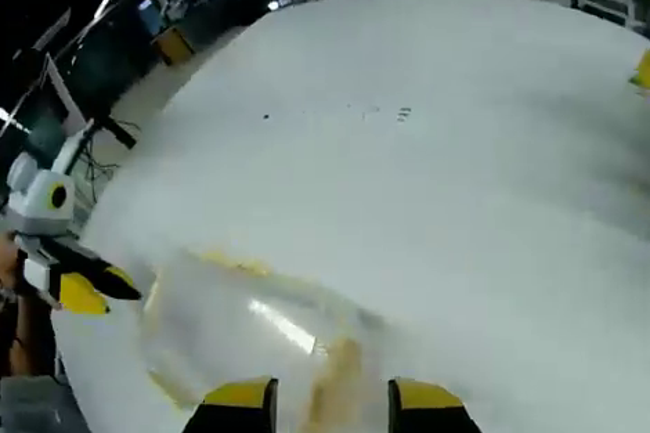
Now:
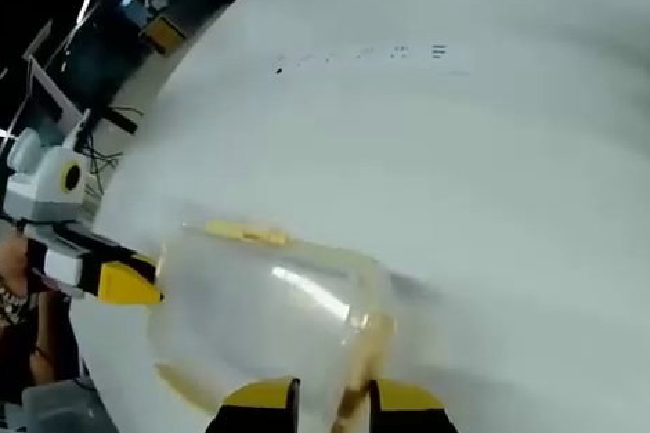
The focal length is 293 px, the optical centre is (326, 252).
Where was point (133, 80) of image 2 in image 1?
[137, 88]
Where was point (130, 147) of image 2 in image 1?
[126, 162]
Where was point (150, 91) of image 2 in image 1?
[151, 107]
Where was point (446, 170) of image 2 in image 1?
[394, 228]
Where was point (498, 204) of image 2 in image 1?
[435, 260]
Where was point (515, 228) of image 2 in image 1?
[447, 282]
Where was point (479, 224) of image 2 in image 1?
[415, 277]
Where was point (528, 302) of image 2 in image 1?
[452, 346]
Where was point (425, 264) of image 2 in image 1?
[364, 307]
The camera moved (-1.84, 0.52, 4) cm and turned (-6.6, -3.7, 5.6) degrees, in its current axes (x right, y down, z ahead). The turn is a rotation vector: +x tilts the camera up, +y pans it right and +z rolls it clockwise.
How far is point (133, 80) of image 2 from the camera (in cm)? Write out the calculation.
Same point in image 1: (137, 88)
Lens distortion: too large to triangulate
Estimated depth ≈ 392.4 cm
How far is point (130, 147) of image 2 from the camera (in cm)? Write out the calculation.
Same point in image 1: (126, 162)
Lens distortion: too large to triangulate
Estimated depth ≈ 56.3 cm
